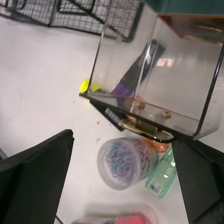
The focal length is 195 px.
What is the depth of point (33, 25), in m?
0.434
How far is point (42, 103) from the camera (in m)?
0.401
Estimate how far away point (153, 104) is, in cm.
25.8
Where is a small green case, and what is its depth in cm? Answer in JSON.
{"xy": [162, 172], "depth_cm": 23.4}
